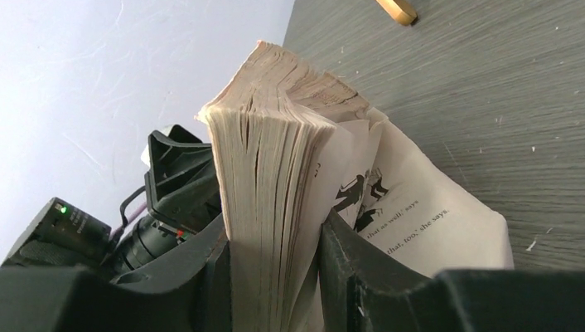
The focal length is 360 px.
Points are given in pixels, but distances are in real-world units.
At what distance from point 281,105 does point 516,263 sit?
174mm

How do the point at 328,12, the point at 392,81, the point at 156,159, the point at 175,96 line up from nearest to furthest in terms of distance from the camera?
the point at 156,159
the point at 392,81
the point at 328,12
the point at 175,96

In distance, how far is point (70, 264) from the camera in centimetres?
27.9

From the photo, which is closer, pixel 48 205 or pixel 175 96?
pixel 48 205

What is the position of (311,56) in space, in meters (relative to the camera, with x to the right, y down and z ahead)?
(0.030, -0.171, 0.560)

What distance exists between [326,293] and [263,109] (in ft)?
0.207

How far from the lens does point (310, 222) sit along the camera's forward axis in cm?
11.5

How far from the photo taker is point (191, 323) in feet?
0.222

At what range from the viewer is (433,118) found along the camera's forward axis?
294mm

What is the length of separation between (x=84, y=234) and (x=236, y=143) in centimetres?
25.1

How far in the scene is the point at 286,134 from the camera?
0.336 feet

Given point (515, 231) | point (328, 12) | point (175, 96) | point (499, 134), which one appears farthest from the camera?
point (175, 96)

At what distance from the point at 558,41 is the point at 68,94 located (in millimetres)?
669

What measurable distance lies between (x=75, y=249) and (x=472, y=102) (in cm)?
32.8

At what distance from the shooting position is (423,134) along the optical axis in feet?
0.978

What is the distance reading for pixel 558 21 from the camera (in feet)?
0.734

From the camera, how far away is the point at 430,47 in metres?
0.322

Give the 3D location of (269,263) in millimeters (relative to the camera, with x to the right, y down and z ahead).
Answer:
(-7, 30, 112)

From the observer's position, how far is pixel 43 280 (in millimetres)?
33

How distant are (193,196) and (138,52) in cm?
51.8

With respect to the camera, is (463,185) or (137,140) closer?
(463,185)

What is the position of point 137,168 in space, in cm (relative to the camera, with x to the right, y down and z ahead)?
(-28.4, 0.4, 65.0)

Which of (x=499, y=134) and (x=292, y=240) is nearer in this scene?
(x=292, y=240)
